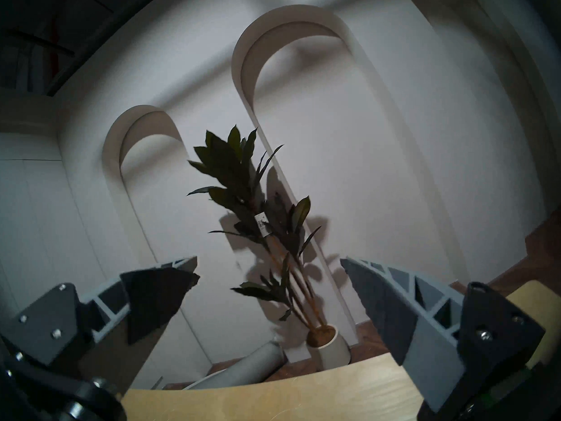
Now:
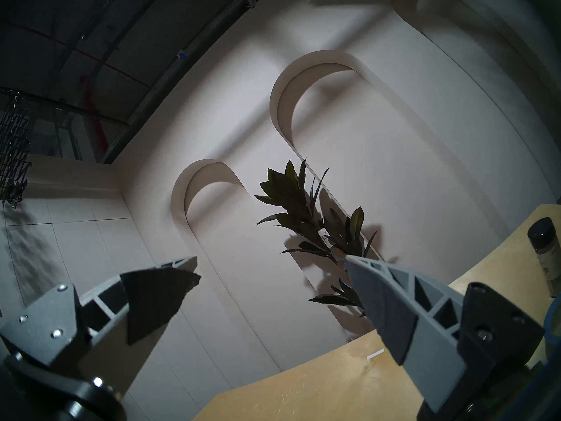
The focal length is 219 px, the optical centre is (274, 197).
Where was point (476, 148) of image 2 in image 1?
[451, 160]
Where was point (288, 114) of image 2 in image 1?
[254, 71]
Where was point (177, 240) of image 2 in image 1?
[104, 194]
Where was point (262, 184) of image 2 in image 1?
[197, 149]
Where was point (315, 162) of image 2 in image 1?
[272, 134]
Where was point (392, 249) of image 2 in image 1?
[333, 246]
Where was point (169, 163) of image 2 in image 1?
[108, 103]
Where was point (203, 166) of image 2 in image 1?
[146, 113]
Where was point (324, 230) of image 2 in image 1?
[263, 214]
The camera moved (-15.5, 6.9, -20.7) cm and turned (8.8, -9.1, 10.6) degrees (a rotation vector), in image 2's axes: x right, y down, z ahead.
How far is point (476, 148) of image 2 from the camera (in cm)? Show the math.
Match in image 1: (451, 160)
Lens distortion: too large to triangulate
Depth ≈ 121.1 cm
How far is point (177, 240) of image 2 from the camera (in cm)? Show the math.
Match in image 1: (104, 194)
Lens distortion: too large to triangulate
Depth ≈ 199.3 cm
